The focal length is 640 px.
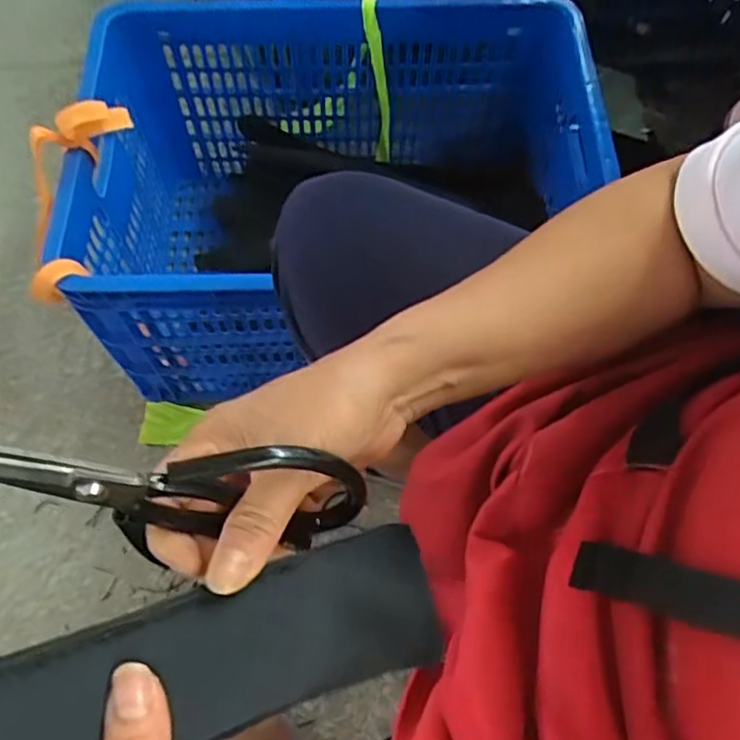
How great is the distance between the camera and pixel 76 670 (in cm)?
22.7

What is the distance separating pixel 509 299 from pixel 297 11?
0.60m

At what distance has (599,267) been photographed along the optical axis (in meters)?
0.34

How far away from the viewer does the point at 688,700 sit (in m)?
0.28

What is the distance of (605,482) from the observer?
0.34 metres

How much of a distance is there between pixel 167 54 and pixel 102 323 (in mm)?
380

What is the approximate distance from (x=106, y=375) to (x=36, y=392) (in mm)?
97

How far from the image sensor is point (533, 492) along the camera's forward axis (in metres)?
0.39

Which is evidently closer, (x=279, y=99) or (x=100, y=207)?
(x=100, y=207)

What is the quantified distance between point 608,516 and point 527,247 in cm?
14.7

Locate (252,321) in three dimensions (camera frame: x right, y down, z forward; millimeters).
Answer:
(-130, -54, 712)

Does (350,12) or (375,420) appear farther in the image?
(350,12)

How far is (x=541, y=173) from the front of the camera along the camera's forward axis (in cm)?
85.6

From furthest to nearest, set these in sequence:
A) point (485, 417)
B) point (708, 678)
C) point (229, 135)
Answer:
point (229, 135), point (485, 417), point (708, 678)

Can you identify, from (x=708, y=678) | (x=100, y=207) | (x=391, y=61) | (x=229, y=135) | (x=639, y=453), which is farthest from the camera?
(x=229, y=135)

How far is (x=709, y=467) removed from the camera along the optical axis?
1.006 feet

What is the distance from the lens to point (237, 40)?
2.658 feet

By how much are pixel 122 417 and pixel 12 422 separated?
16.1 cm

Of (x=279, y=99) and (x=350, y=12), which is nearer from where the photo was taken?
(x=350, y=12)

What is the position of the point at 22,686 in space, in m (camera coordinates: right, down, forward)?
(-0.120, 0.110, 0.219)

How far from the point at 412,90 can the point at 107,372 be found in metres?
0.58

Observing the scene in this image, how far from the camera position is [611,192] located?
371mm

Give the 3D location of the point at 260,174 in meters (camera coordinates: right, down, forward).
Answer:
(-0.171, -0.304, 1.002)
